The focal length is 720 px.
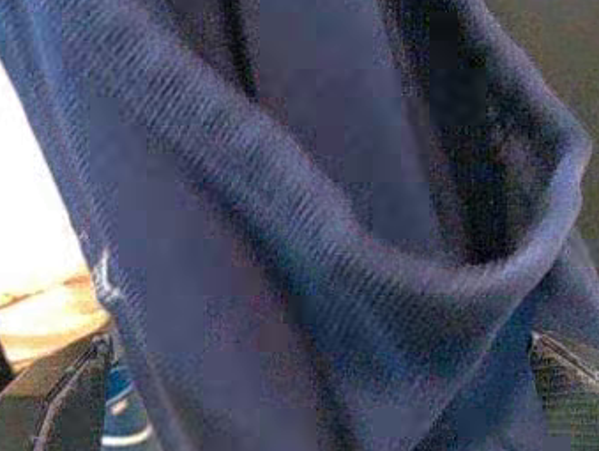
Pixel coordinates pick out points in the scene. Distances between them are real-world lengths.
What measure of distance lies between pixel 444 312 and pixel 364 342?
16 mm

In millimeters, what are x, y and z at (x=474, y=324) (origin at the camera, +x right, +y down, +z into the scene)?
(24, 14, 100)

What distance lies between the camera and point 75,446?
8.7 cm

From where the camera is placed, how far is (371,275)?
9.4 cm

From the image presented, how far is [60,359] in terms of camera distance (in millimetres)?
99

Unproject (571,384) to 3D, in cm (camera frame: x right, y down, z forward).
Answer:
(3.7, 2.2, 9.9)

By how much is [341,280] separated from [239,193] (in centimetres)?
1.8

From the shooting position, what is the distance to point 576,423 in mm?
98

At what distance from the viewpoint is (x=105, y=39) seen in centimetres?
9.1

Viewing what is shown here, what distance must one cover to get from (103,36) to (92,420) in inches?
2.00

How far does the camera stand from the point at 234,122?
0.304 feet

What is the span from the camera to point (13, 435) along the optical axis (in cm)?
8.1

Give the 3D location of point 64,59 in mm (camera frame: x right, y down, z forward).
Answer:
(-31, -22, 92)

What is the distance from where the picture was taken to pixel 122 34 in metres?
0.090

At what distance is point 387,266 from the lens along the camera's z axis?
0.095m
